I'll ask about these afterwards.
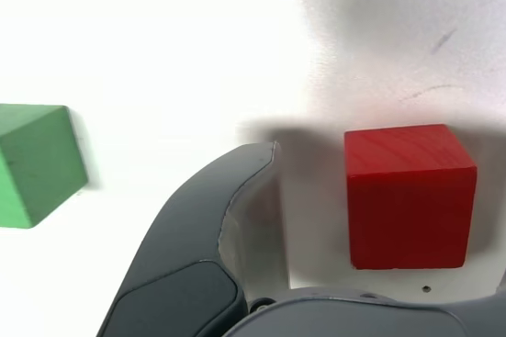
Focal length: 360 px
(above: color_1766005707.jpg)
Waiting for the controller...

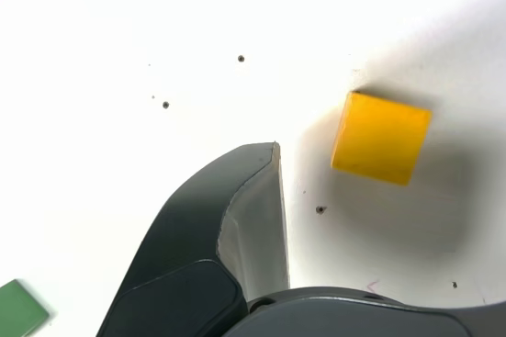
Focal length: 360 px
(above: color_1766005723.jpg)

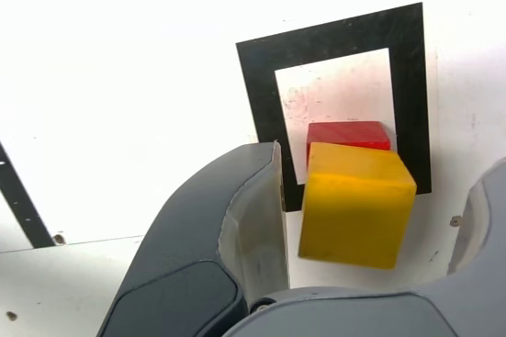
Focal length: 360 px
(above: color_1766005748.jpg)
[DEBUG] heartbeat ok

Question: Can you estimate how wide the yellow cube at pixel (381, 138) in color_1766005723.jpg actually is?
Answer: 4.3cm

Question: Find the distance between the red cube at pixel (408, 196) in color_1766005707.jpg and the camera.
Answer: 11.3cm

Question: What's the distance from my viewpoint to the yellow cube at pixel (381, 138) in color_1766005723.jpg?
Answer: 18.5cm

